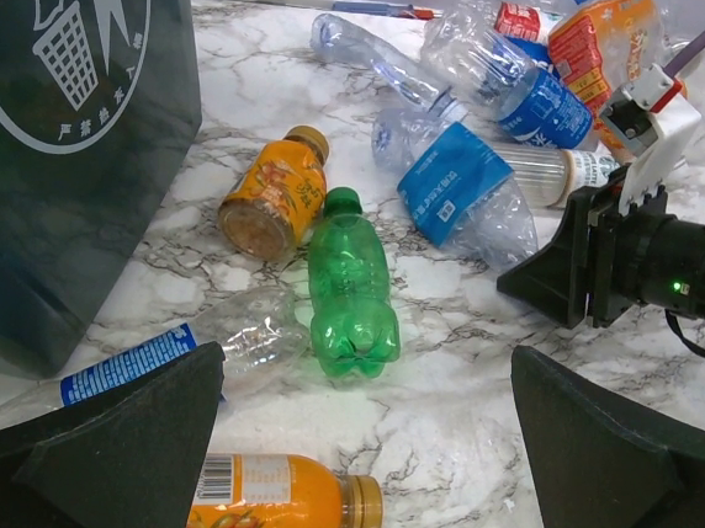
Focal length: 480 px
**In this image, should the gripper shift left or right to widen the gap between itself and the green bottle at (355, 323)? Format: JSON**
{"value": "right"}

**To place the orange bottle at (268, 513) at the green bottle at (355, 323), would a person move it down or up in the picture? Format: JSON**
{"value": "up"}

**Relative to the gripper, is the orange bottle at (268, 513) on the right or the left in this photo? Format: JSON**
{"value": "left"}

